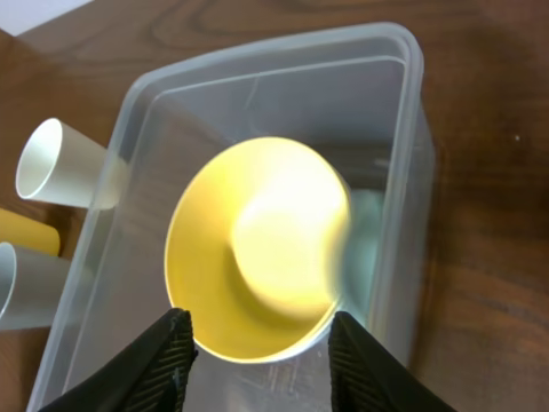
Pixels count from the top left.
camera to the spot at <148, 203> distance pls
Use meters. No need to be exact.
approximately 0.23 meters

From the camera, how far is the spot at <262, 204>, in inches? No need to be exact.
approximately 9 inches

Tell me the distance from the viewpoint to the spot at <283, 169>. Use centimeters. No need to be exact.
approximately 21 centimeters

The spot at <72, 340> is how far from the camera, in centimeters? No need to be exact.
approximately 21 centimeters

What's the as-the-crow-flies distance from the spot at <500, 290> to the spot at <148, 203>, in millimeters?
approximately 203 millimeters

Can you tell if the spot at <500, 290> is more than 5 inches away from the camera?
yes

